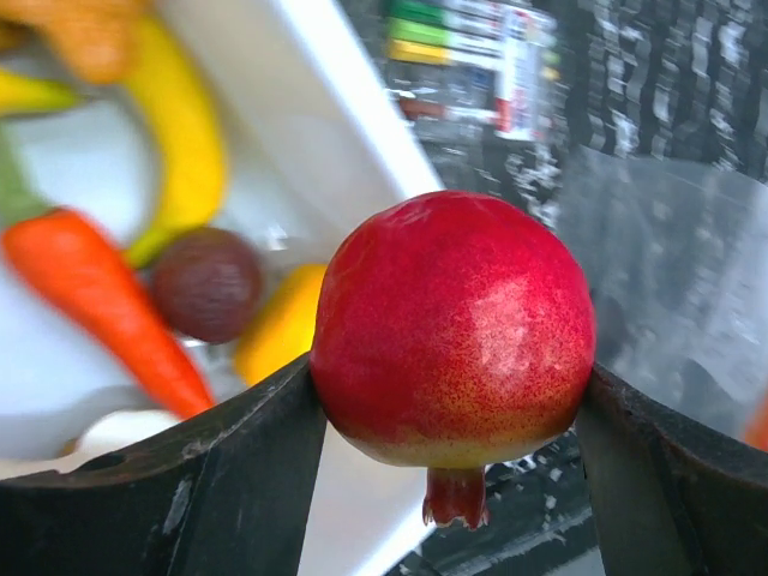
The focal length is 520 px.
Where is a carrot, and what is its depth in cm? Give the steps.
Pixel: (58, 251)
Opposite edges: (49, 302), (111, 242)
Apparent size = √((111 − 49)² + (302 − 242)²) = 86 px
Actual size ≈ 3.7 cm
Depth = focal length × actual size ÷ apparent size = 520 × 3.7 ÷ 86 = 22.4 cm
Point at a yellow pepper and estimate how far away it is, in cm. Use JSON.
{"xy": [274, 341], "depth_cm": 27.2}
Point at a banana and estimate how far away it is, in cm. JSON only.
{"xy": [165, 84], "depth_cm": 23.8}
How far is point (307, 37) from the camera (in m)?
0.172
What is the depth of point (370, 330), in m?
0.107
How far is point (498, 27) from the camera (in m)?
0.367
